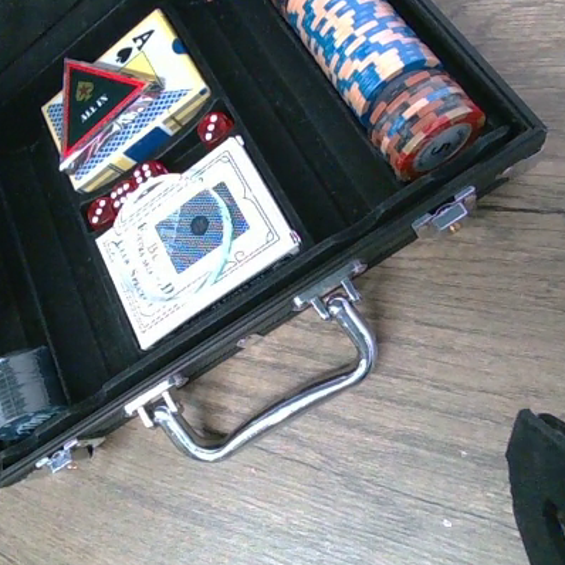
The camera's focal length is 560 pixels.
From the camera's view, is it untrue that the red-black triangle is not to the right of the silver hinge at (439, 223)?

no

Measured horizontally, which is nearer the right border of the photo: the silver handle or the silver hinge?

the silver hinge

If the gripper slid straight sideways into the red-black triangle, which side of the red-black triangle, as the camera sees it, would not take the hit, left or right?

left

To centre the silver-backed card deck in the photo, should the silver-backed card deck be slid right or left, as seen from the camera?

right

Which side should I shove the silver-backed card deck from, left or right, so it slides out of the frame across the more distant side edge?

left

